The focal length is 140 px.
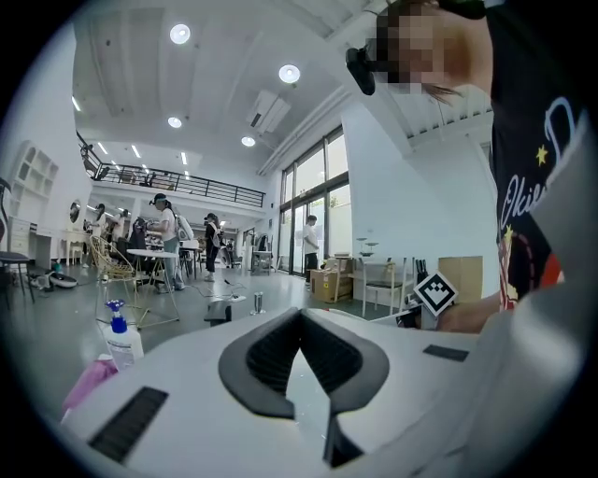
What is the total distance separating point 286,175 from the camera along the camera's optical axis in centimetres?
571.4

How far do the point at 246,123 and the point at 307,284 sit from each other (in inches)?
229.43

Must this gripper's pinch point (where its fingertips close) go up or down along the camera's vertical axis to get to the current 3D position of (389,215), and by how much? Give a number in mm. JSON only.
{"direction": "up", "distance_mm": 366}

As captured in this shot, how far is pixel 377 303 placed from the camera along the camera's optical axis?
182.9cm

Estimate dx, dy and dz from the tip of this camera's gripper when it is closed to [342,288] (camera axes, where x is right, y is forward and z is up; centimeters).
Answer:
(71.2, 198.4, -80.0)

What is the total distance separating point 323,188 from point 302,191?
3.729ft

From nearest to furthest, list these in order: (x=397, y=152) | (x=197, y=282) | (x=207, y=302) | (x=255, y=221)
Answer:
(x=207, y=302)
(x=397, y=152)
(x=197, y=282)
(x=255, y=221)

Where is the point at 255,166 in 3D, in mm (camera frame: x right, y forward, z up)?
(-1979, 6199, 3245)

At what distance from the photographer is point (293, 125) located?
13.827 ft

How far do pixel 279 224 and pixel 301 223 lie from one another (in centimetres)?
134.4

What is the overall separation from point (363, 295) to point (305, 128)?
4.687m

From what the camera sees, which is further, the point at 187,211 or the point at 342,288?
the point at 187,211

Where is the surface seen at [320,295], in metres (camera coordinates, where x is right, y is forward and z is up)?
(0.360, 2.086, -0.960)

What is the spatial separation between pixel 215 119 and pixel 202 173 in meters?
2.187

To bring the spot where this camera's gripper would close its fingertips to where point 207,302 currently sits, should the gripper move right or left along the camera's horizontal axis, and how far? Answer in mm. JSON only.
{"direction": "left", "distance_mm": 1225}

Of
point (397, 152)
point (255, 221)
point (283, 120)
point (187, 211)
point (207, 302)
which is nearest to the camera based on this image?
point (207, 302)

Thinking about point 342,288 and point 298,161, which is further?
point 298,161

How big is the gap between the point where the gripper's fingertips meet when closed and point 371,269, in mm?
2092

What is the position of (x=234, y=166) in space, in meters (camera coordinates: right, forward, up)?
(-2.830, 5.669, 3.057)

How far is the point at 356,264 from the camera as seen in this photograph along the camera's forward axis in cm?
227.2

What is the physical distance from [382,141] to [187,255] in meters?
5.066

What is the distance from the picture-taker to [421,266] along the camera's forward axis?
150.8 cm

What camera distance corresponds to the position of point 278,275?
14.298 feet

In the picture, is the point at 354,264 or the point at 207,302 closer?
the point at 207,302

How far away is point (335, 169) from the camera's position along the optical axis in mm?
3523

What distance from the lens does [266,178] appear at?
6.504 meters

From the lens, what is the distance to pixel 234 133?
15.389ft
